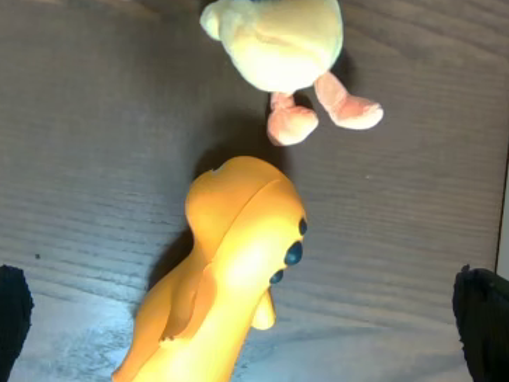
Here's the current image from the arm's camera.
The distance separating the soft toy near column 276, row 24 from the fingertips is 0.167 meters.
